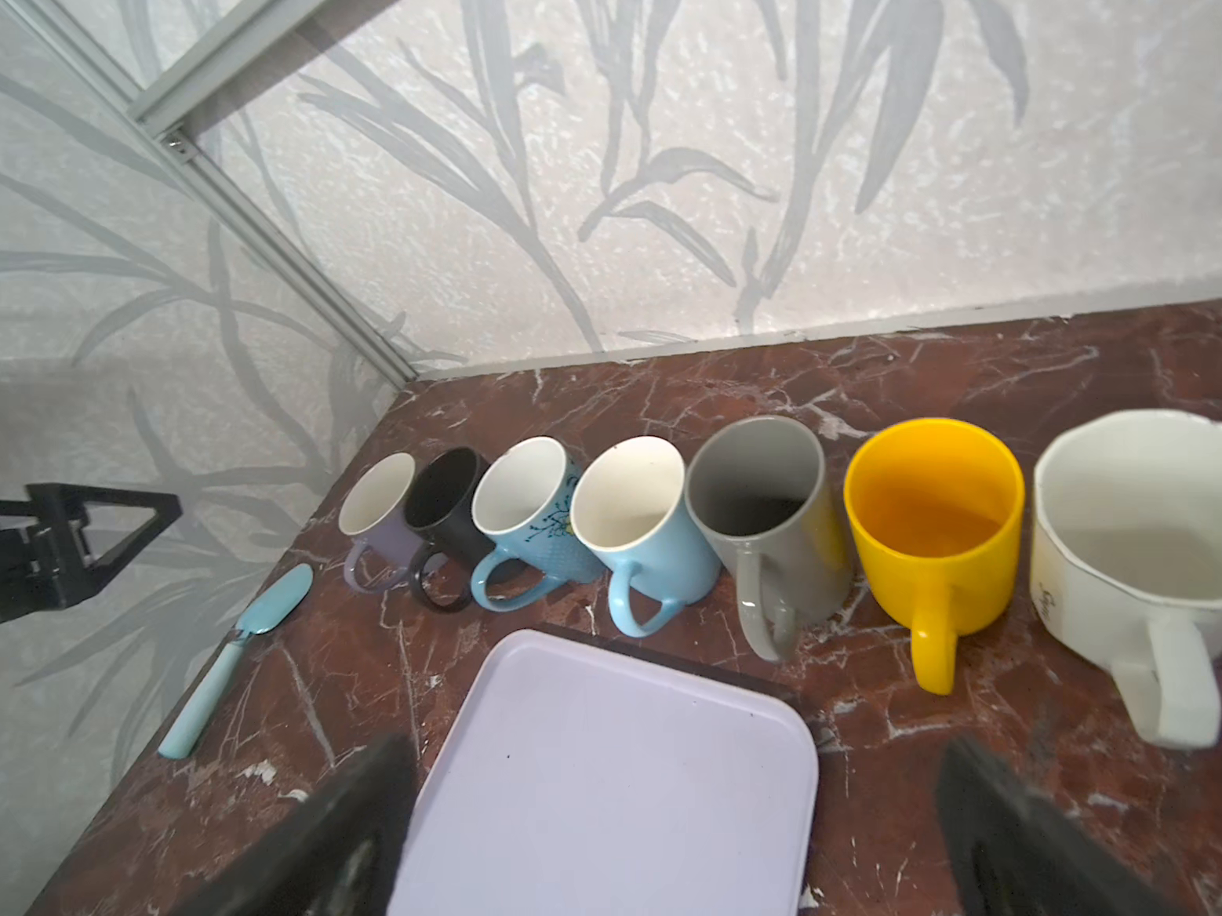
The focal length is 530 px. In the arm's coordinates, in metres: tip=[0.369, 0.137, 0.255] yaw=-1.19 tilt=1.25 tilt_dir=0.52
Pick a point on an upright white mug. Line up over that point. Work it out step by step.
Upright white mug: pixel (1171, 517)
Spot straight below the gripper: (864, 898)
Offset right in the image ~ 0.180 m
Offset up in the image ~ 0.116 m
Image right, in the arm's axes = (cos(yaw), sin(yaw)) = (cos(-1.19), sin(-1.19)) = (0.372, -0.928)
Image up, in the arm's axes = (-sin(yaw), cos(yaw)) = (0.928, 0.372)
Move = offset right * image right + offset up * image up = 0.180 * (0.372, -0.928) + 0.116 * (0.928, 0.372) = (0.175, -0.124) m
Goal = tip + move = (0.369, 0.137) + (0.175, -0.124) = (0.544, 0.013) m
Length of the move = sqrt(0.175**2 + (-0.124)**2) = 0.214 m
Already lined up (within 0.02 m)? 0.214 >= 0.02, so no
